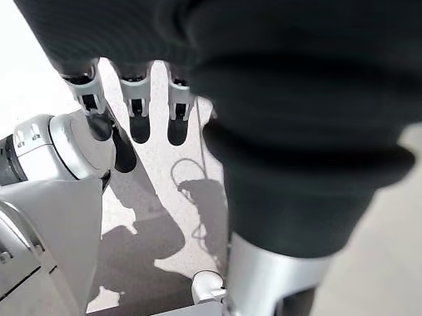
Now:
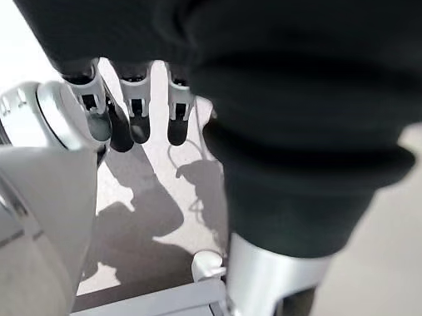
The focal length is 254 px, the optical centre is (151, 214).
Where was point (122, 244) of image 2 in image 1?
[123, 264]
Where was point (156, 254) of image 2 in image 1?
[157, 274]
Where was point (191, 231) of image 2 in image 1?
[191, 251]
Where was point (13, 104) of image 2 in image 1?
[27, 136]
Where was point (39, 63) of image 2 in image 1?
[50, 90]
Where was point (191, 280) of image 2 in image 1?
[192, 302]
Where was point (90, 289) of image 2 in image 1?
[89, 309]
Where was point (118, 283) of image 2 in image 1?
[118, 303]
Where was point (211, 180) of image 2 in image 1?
[211, 202]
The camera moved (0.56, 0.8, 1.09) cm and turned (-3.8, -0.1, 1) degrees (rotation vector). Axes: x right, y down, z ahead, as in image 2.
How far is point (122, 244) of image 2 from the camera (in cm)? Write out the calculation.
Match in image 1: (123, 264)
Lens distortion: small
Without the rotation = (123, 264) rotated by (3.8, 0.1, -1) degrees = (124, 247)
Shift in y = 247 - 244 = 3 px, too small to triangulate
Depth by eye ≈ 72.2 cm
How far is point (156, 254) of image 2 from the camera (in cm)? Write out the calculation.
Match in image 1: (157, 274)
Lens distortion: small
Without the rotation = (157, 274) rotated by (3.8, 0.1, -1) degrees = (158, 256)
Shift in x = 158 - 156 = 2 px, too small to triangulate
Depth by eye ≈ 73.7 cm
